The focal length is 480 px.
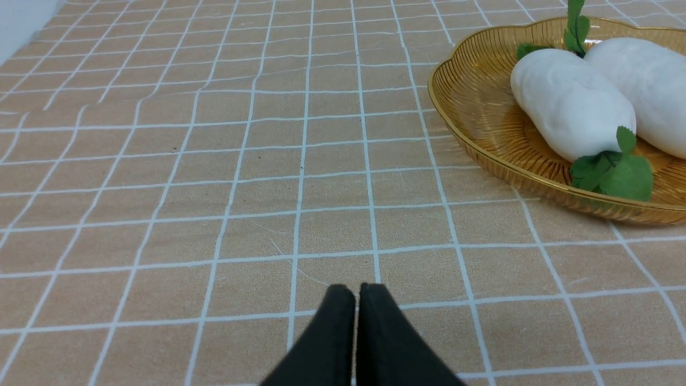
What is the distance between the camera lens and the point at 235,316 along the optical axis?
26.3 centimetres

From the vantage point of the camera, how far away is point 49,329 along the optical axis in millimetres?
265

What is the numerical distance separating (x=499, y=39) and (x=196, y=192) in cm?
28.4

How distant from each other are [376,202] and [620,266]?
0.15 metres

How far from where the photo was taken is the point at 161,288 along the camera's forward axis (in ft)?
0.92

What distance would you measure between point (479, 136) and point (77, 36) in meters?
0.49

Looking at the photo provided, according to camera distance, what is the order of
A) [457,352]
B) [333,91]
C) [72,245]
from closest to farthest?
[457,352]
[72,245]
[333,91]

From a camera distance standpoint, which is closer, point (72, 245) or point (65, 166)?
point (72, 245)

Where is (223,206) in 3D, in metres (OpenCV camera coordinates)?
(-0.083, 0.005, 0.332)

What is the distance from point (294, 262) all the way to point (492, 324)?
0.12 meters

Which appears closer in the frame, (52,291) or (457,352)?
(457,352)

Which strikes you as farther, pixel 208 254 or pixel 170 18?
pixel 170 18

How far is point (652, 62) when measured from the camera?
0.34 meters

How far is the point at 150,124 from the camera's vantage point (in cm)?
41.6

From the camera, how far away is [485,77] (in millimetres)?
416

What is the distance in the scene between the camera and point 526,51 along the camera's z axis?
41.5 centimetres

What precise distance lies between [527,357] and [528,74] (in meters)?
0.21

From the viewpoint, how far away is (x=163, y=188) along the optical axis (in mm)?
350

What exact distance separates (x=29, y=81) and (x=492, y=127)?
17.94 inches

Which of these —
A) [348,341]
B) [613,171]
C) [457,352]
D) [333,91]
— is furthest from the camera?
[333,91]

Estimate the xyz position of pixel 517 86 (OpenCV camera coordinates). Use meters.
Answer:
(0.131, -0.085, 0.368)

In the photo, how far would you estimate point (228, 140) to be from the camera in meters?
0.39

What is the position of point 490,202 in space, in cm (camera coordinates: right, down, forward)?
(9.5, 0.2, 31.6)
